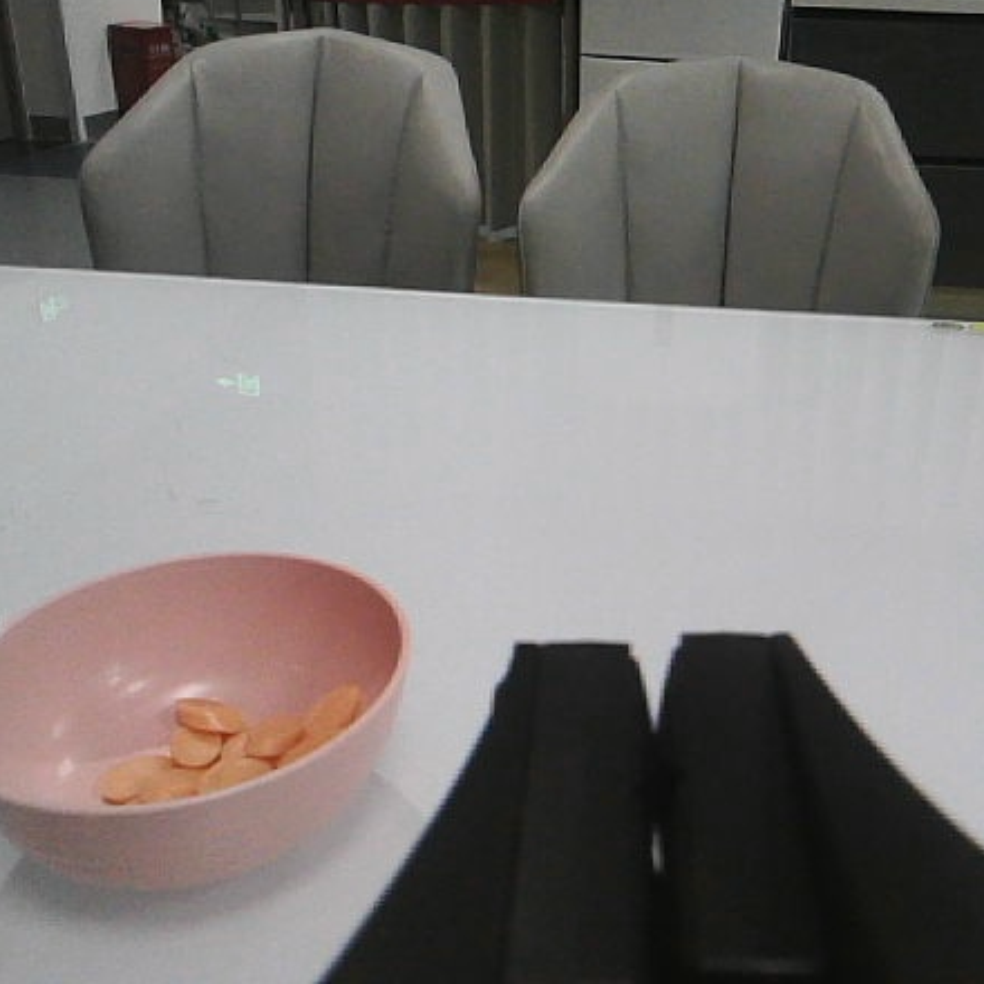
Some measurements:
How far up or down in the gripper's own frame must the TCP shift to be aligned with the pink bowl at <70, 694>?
down 133 millimetres
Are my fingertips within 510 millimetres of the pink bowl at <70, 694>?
yes
